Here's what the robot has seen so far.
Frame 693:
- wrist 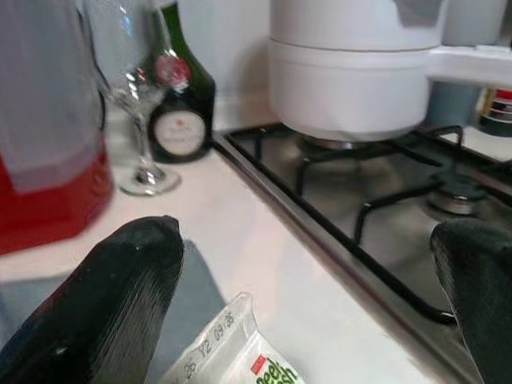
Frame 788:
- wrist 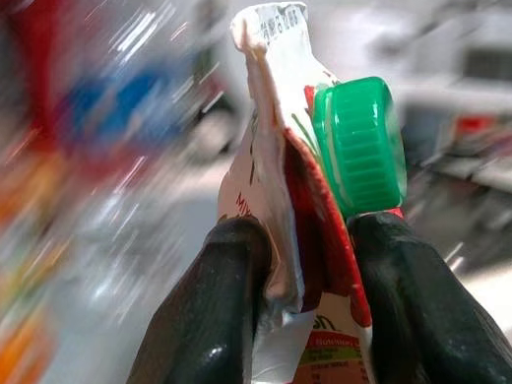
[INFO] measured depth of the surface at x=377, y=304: 6.4 centimeters.
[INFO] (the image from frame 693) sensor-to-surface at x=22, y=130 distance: 30.4 centimeters.
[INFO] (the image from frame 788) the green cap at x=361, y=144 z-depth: 7.3 centimeters.
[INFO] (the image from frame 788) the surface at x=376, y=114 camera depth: 7.3 centimeters.
